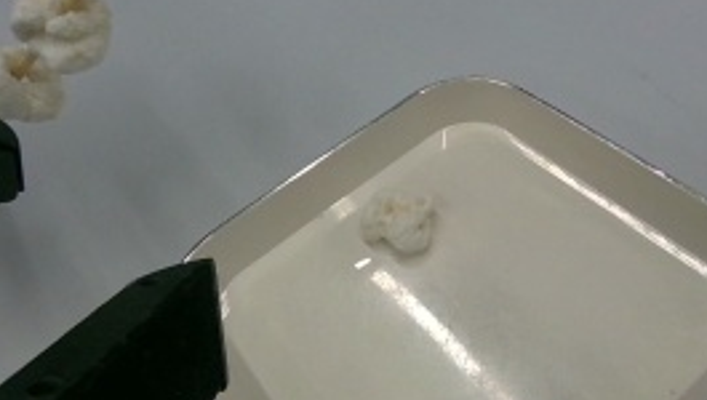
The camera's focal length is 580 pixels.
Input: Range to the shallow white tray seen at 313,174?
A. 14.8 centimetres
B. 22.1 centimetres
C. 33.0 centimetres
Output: B. 22.1 centimetres
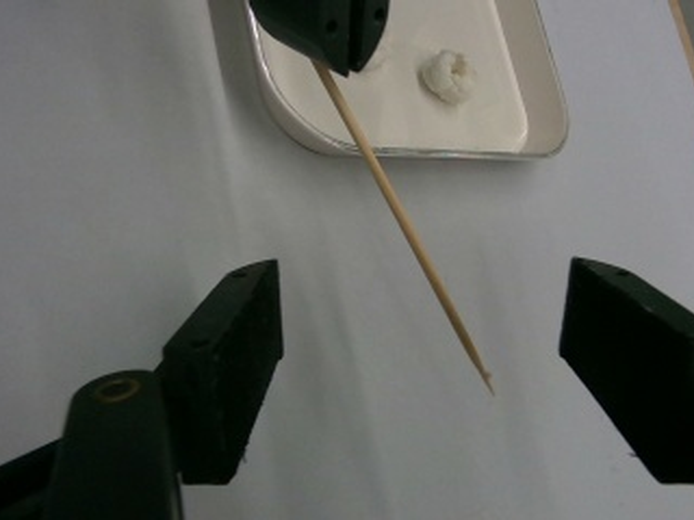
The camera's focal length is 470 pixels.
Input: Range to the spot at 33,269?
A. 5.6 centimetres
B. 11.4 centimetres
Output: B. 11.4 centimetres
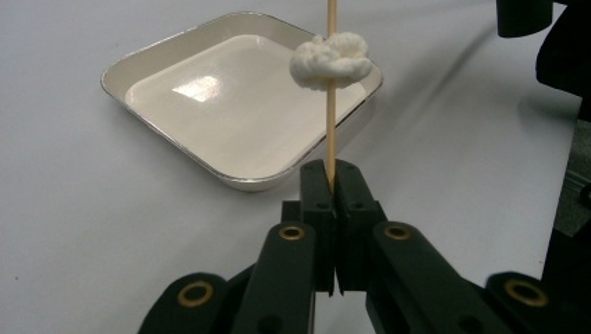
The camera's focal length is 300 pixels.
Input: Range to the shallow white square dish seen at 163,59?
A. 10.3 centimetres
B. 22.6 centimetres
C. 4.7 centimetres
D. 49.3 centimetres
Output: B. 22.6 centimetres
